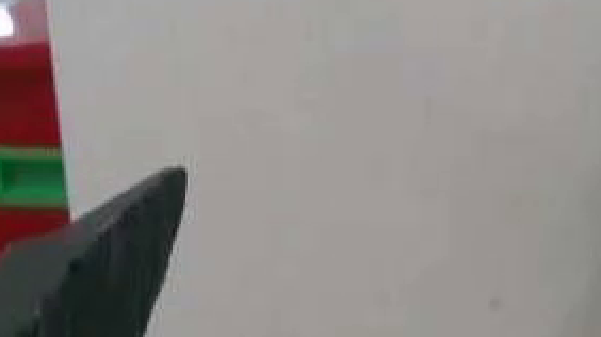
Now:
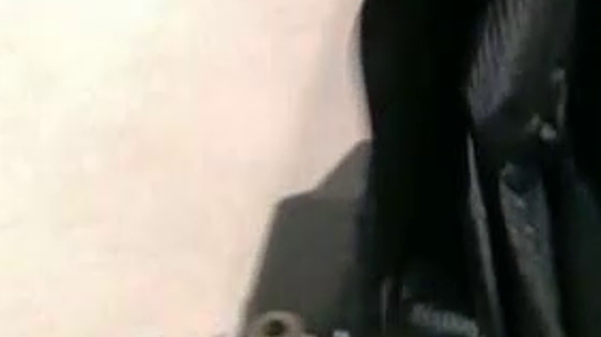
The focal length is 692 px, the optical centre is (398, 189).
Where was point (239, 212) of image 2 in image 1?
[558, 195]
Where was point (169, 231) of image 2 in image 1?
[510, 200]
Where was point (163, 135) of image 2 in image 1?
[533, 130]
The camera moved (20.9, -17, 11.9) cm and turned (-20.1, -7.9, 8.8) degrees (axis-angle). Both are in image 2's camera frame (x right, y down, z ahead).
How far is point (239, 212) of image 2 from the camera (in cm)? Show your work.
In image 1: (558, 195)
Lens distortion: small
Corrected for the turn = (558, 195) rotated by (20.1, 7.9, -8.8) degrees = (657, -99)
Shift in x = 657 - 239 = 418 px
Pixels from centre = 657 - 398 = 259 px
Depth = (focal length · move right - pixels from centre · move ahead) / shift = (692 · 20.9 - 259 · 11.9) / 418 = (14462.8 - 3082.1) / 418 = 11380.7 / 418 = 27.2 cm
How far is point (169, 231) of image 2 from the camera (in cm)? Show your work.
In image 1: (510, 200)
Lens distortion: small, but non-square pixels can throw off triangulation
Estimated depth ≈ 27.7 cm
